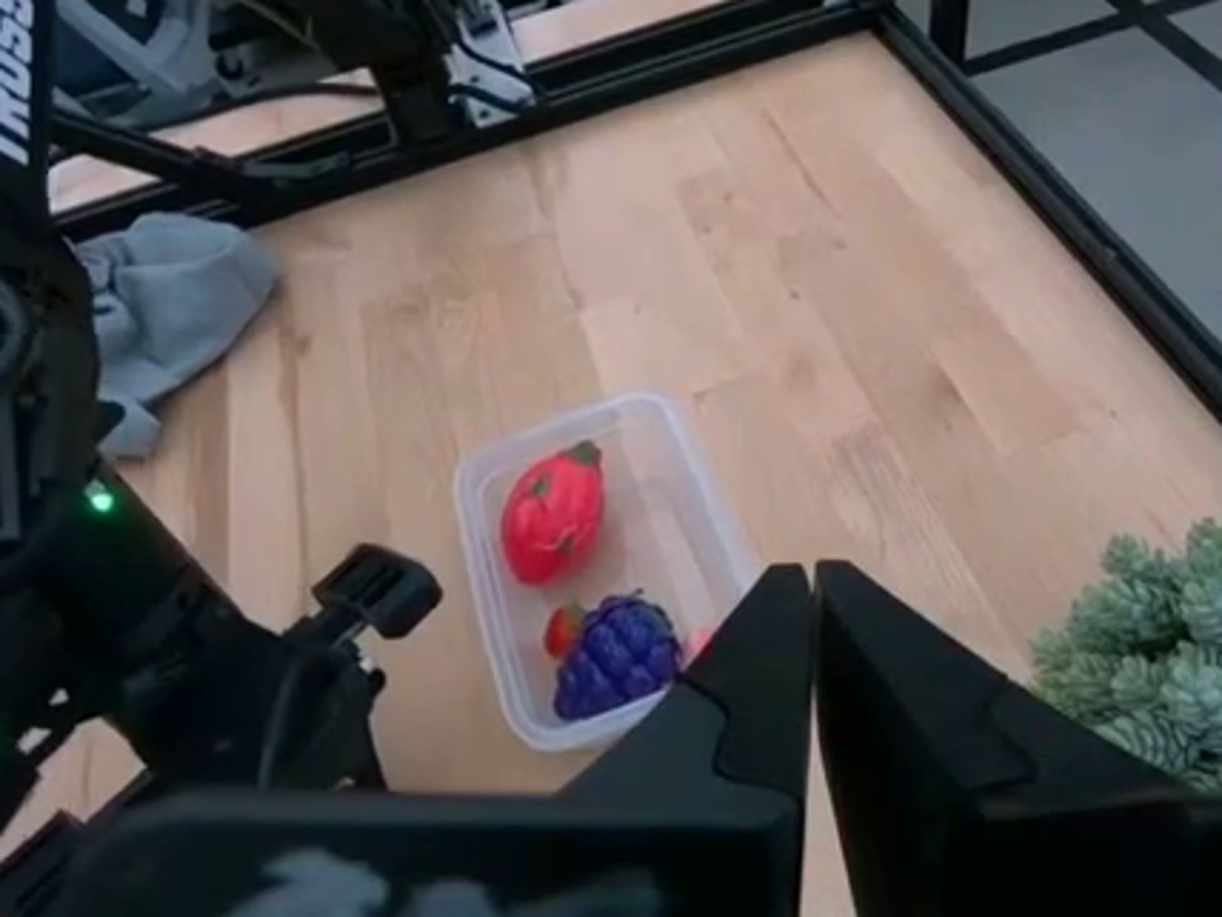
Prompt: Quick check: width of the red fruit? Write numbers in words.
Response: five centimetres

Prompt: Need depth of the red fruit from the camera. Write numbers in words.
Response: forty-six centimetres

